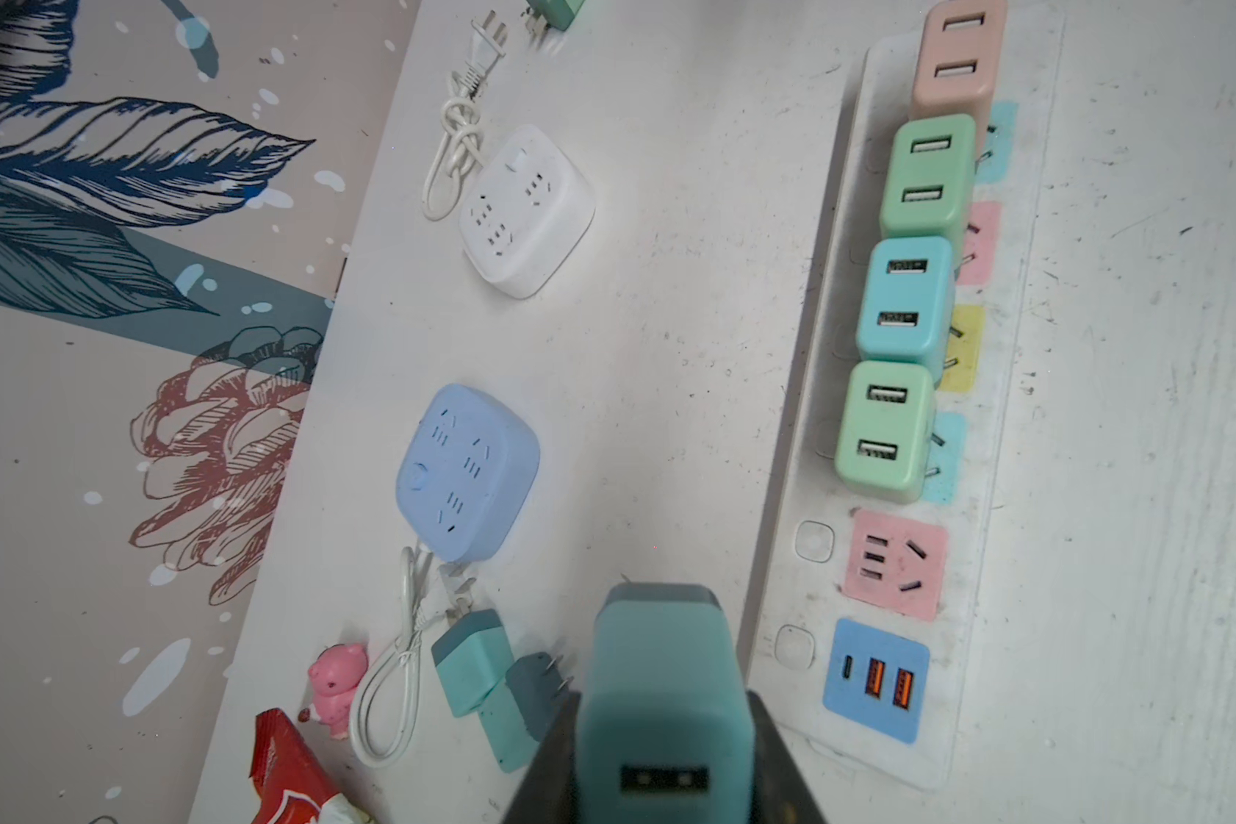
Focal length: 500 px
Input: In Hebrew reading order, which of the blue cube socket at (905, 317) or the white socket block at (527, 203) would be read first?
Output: the blue cube socket
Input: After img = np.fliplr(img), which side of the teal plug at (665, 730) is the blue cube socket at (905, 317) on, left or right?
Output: left
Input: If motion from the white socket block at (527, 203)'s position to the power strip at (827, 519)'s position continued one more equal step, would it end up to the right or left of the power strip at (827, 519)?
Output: right
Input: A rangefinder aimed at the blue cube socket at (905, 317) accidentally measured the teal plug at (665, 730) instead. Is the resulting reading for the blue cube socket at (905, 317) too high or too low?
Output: too low
